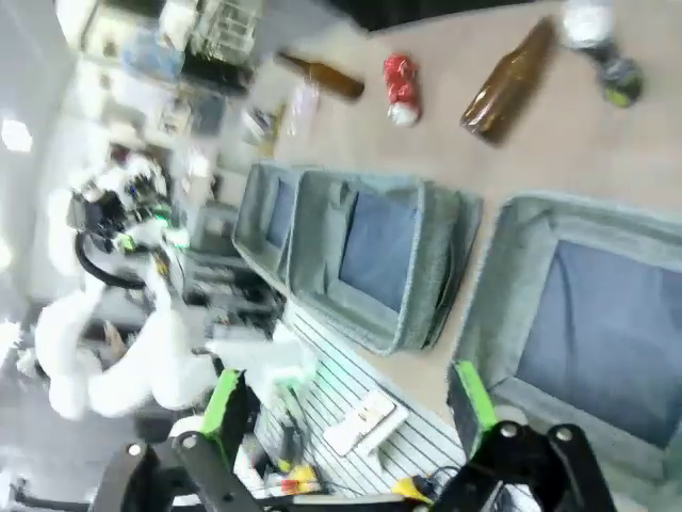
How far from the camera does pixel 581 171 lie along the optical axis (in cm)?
35.9

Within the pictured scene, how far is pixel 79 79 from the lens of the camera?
12.524 feet

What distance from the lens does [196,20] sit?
13.199ft

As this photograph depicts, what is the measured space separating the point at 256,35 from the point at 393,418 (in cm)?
483.9

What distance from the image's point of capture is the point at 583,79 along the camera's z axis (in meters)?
0.357

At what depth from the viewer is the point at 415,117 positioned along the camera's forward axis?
57.5cm

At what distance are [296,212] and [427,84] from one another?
1.013ft

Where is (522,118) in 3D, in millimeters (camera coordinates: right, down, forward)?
(231, -186, 428)

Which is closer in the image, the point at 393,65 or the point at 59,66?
the point at 393,65

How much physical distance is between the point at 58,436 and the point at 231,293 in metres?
2.453

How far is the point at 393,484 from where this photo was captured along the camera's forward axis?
2.218ft

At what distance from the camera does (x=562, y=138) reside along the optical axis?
38.0 cm

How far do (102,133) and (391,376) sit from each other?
539.0cm

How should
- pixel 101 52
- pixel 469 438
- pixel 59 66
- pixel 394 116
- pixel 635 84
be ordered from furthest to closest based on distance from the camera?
pixel 101 52
pixel 59 66
pixel 394 116
pixel 635 84
pixel 469 438

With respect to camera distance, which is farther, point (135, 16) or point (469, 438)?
point (135, 16)

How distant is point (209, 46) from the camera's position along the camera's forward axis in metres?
4.210

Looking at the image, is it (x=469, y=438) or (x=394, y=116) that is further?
(x=394, y=116)

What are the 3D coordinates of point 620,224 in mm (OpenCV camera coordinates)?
(272, -39, 303)

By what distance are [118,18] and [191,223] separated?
393.1 centimetres

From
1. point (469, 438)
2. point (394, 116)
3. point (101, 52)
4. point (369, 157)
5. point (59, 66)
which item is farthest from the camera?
point (101, 52)

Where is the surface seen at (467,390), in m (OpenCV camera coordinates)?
(0.041, 0.041, 0.117)

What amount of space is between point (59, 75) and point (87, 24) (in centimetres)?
78.3

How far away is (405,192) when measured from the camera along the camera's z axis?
0.479m
